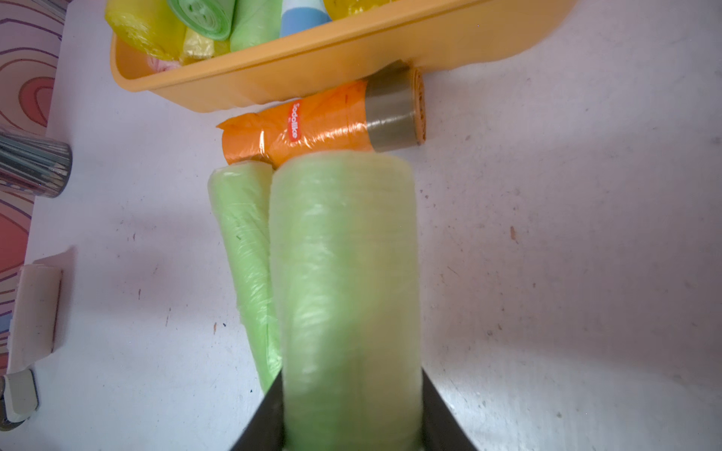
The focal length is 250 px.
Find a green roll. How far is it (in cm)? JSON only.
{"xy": [239, 185], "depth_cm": 17.2}
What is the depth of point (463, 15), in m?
0.12
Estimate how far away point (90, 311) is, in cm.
31.8
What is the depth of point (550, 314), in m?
0.14
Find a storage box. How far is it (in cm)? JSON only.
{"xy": [440, 35], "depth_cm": 12.9}
